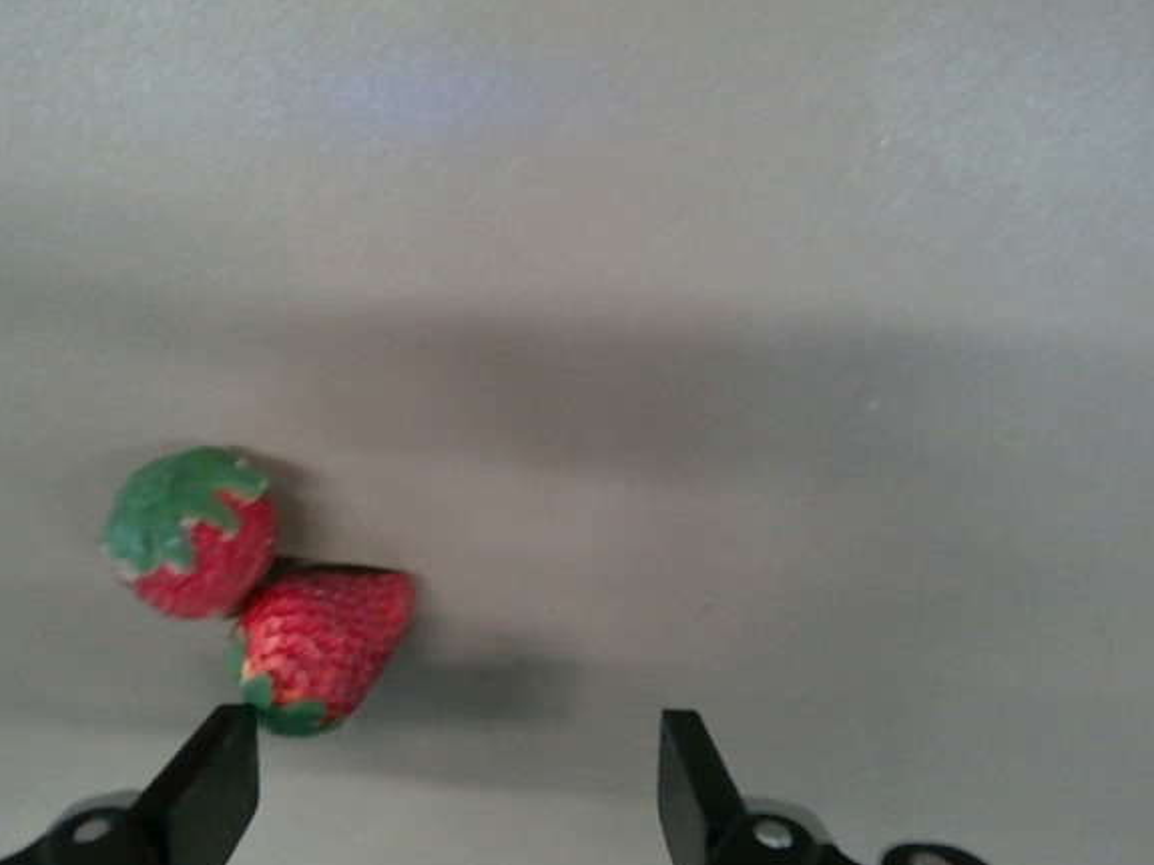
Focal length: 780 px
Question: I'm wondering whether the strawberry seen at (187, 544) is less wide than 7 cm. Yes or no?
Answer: yes

